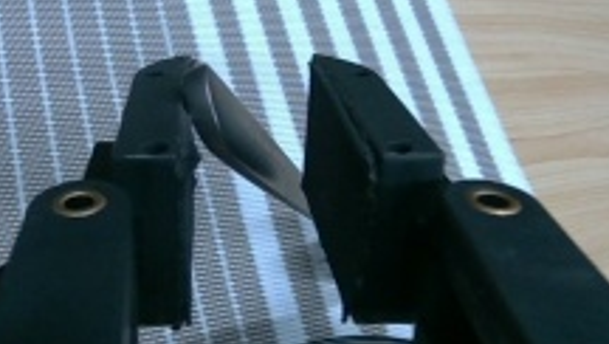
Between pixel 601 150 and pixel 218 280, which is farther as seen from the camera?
pixel 601 150

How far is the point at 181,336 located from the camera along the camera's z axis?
7.75 inches

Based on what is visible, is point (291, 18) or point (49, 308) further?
point (291, 18)

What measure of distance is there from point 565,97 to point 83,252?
12.93 inches

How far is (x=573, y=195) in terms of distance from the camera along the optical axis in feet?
1.04

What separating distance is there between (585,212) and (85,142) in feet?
0.78

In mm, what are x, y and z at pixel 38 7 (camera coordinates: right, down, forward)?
(-99, -61, 214)

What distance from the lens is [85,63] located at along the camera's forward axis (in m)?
0.21

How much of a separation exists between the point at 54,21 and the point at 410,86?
0.16 meters

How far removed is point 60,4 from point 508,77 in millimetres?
226

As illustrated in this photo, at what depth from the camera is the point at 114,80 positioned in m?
0.22

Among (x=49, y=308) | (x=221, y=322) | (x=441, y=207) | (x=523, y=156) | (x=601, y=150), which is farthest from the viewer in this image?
(x=601, y=150)

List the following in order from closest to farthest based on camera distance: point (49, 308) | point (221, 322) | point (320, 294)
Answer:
point (49, 308) < point (221, 322) < point (320, 294)

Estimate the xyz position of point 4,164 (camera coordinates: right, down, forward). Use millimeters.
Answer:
(-98, -2, 188)

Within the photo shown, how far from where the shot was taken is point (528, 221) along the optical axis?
0.08 meters

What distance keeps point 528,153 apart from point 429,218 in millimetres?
247

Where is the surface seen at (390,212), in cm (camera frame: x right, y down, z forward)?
(1.1, 0.5, 8.5)

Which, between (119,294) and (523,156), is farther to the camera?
(523,156)

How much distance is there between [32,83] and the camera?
0.20 m

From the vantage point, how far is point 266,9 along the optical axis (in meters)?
0.27

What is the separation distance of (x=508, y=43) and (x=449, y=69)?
0.173 ft

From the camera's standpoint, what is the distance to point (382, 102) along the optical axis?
0.10 m

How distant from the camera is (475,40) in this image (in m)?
0.33
